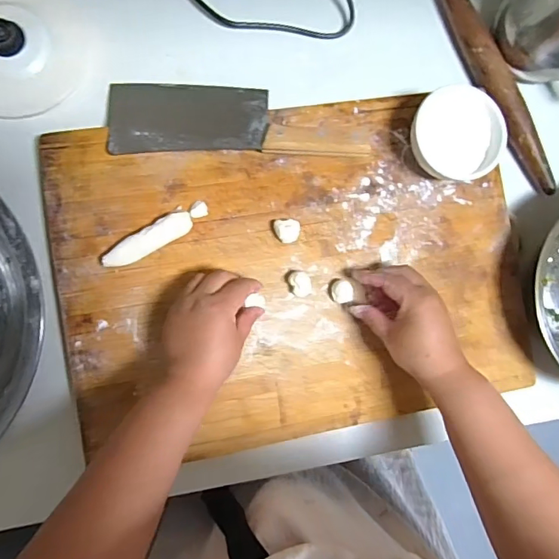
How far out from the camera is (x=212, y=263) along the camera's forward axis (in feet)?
1.636

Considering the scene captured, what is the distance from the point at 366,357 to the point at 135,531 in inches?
11.11

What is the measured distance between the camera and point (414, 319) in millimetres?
441

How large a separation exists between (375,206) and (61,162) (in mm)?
332

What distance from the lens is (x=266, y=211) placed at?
507 mm

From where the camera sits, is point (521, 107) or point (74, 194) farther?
point (521, 107)

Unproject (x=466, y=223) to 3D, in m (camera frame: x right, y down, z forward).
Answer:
(0.215, -0.065, 0.544)

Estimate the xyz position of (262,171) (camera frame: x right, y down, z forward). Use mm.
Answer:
(-18, -116, 509)

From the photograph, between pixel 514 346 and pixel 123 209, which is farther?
pixel 514 346

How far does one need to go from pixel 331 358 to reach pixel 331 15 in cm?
39.3

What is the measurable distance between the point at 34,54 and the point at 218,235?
266 mm

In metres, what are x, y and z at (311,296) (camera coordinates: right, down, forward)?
(0.034, 0.018, 0.510)

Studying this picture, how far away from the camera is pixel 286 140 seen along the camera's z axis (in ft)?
1.609

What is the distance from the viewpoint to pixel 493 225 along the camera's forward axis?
0.549 meters

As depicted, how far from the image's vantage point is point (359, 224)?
1.714 feet

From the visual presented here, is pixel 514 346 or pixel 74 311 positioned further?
pixel 514 346

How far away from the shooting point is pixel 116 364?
0.478 m

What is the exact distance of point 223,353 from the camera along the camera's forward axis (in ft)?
1.380

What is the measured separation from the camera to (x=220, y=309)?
41.6cm

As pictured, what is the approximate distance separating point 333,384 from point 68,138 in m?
0.373

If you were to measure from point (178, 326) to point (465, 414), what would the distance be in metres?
0.260
